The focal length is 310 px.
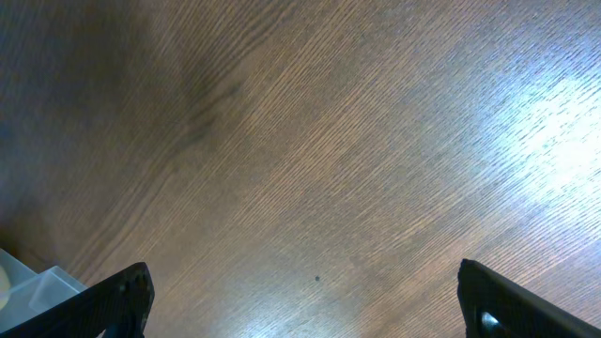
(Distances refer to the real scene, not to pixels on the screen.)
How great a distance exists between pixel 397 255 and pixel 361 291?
52mm

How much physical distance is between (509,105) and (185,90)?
248mm

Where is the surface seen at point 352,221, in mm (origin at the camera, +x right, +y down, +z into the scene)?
(48, 46, 265)

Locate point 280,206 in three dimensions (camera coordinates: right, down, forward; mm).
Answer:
(-16, 34, 273)

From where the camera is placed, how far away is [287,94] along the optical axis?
0.787 feet

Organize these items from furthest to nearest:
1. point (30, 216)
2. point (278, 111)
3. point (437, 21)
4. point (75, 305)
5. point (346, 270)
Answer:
1. point (30, 216)
2. point (346, 270)
3. point (278, 111)
4. point (437, 21)
5. point (75, 305)

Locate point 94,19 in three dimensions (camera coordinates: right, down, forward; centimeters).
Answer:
(-16.7, -12.2, 24.8)

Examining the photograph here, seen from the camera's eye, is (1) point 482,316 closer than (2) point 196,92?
Yes

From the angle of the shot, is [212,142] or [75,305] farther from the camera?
[212,142]

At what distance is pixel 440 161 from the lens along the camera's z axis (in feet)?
0.77

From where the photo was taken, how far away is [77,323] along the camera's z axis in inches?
2.70

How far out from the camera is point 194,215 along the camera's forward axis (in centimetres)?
29.2

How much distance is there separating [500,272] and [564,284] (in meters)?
0.05

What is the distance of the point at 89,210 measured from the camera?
0.31 m

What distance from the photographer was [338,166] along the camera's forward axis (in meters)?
0.25

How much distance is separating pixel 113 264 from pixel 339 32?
330mm

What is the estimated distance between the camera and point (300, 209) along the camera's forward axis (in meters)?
0.27

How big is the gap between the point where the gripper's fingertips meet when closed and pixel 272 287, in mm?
227

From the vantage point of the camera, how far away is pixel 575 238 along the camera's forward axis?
9.31 inches

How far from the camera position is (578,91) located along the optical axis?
0.671 ft

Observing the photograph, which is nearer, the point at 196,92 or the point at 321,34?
the point at 321,34

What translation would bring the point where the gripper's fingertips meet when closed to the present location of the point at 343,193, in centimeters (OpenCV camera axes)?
(3.9, -1.3, 16.3)

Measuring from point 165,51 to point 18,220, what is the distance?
271 millimetres

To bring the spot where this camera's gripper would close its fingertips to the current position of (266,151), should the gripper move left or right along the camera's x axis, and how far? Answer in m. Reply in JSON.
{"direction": "left", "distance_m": 0.026}

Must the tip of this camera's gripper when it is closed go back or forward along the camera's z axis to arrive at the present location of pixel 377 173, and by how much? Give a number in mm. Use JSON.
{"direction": "forward", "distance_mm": 153}

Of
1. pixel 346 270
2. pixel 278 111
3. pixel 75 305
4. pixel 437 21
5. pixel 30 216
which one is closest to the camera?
pixel 75 305

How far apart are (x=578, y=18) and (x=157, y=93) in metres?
0.31
